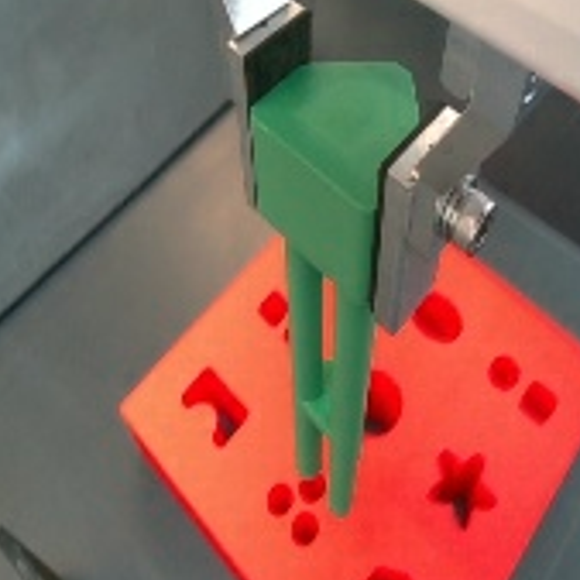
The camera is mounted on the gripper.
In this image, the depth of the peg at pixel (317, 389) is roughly 19.5cm.
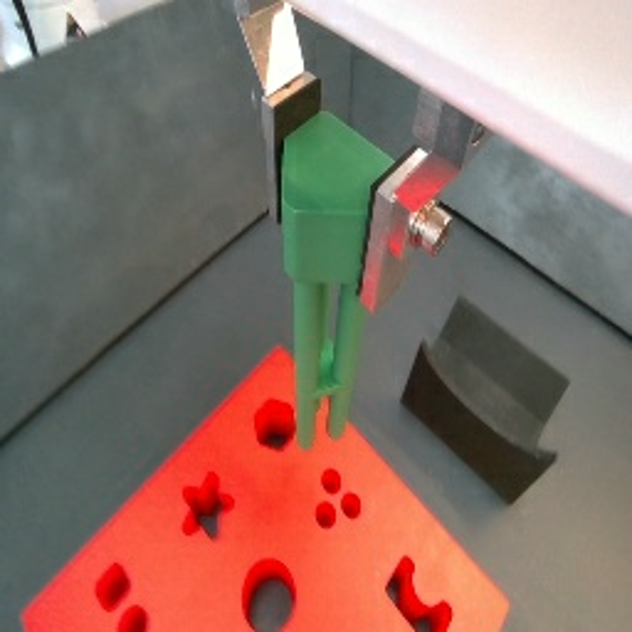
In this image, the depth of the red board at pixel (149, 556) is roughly 26.3cm.
